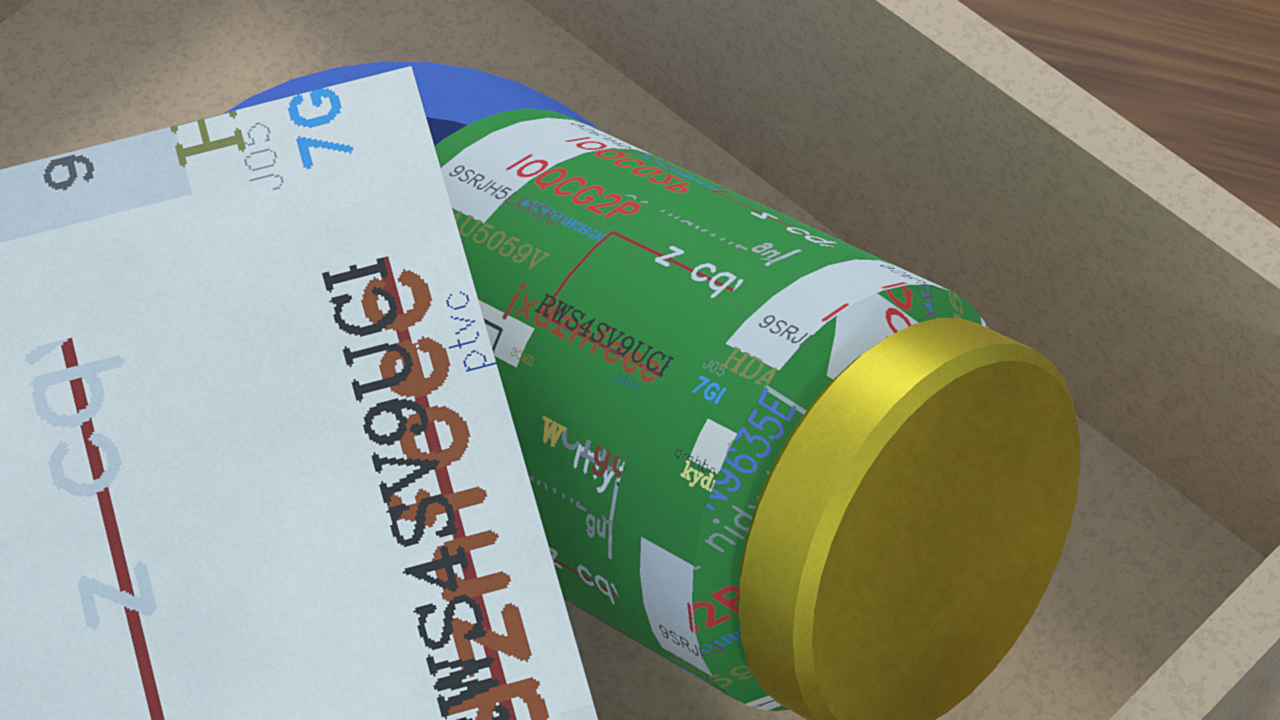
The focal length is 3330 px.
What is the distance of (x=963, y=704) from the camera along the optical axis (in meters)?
0.60

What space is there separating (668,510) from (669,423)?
0.01 metres

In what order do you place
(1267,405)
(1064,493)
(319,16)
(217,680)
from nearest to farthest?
(217,680) → (1064,493) → (1267,405) → (319,16)

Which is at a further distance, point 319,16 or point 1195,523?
point 319,16

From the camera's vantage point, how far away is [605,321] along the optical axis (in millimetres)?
513

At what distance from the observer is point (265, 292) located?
50.8 cm

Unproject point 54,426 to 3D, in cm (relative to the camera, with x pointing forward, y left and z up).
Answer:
(50.1, 8.8, -1.0)

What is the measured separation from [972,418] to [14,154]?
0.795 feet

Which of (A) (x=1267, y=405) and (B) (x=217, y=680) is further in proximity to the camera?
(A) (x=1267, y=405)

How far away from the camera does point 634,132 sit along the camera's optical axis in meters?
0.67

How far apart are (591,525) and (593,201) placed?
5.4 centimetres

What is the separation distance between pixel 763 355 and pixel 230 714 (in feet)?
0.31

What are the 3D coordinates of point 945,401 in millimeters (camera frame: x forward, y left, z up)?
(492, -45, -6)

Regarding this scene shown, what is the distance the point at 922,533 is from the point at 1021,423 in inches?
0.96

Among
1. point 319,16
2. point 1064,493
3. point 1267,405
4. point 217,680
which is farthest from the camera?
point 319,16

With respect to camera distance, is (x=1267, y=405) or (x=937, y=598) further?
(x=1267, y=405)

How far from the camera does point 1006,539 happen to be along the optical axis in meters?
0.52

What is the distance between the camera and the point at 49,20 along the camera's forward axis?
68.0cm

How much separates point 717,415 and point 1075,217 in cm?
12.4

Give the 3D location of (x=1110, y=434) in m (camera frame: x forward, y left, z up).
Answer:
(0.631, -0.089, -0.014)

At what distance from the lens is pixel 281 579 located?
1.620 ft

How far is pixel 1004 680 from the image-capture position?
602mm

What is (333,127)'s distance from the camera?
518 millimetres
